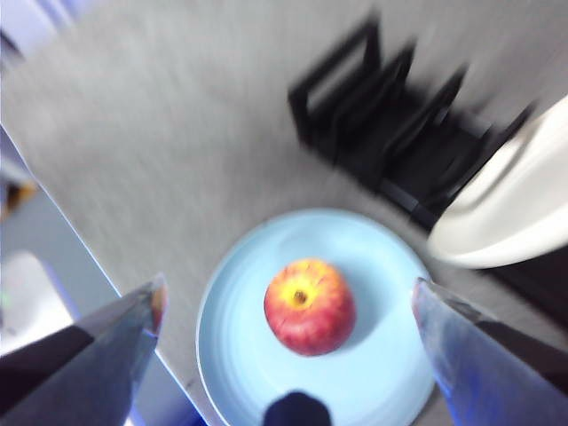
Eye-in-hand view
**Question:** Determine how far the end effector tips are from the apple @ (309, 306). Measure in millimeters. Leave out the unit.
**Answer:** 162

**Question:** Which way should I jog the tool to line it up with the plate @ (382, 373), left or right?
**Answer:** right

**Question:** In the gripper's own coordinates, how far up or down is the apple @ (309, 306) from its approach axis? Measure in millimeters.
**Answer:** down: 96

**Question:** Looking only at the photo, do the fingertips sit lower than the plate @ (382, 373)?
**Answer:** no

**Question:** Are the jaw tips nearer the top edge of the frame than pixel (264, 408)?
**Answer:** yes

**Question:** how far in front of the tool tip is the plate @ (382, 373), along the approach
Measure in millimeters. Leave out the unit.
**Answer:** 138

